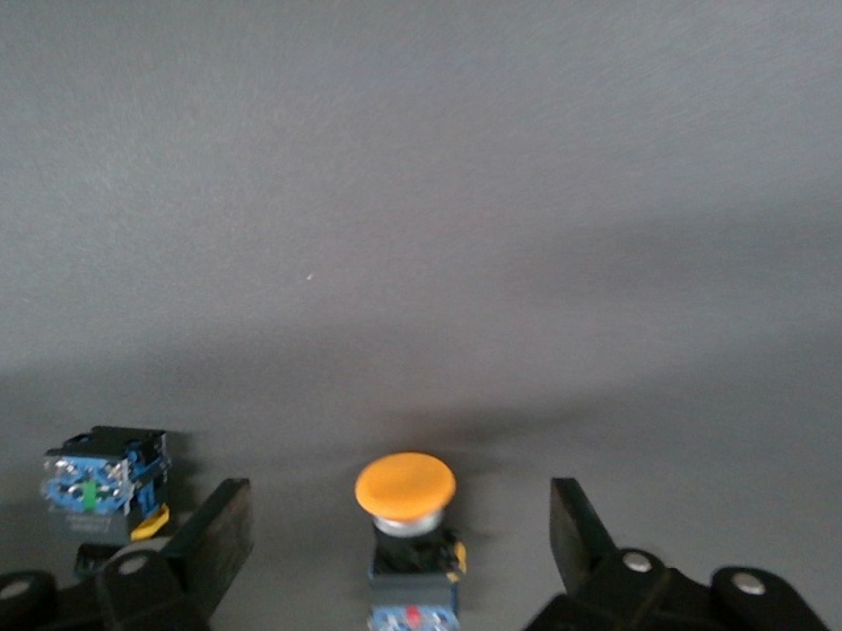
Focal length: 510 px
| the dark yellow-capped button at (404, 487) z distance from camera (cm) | 20.5 |
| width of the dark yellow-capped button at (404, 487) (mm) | 40 |
